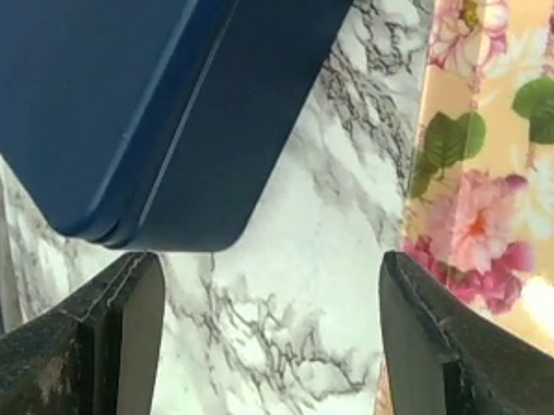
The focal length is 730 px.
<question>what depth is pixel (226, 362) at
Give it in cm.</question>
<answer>30.9</answer>
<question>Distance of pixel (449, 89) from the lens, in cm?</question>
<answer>23.2</answer>
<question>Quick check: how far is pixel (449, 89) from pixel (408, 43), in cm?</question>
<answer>3.4</answer>
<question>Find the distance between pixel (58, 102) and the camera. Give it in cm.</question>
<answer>28.3</answer>
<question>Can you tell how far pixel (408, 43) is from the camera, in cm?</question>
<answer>25.8</answer>
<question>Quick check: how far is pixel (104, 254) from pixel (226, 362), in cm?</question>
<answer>10.4</answer>
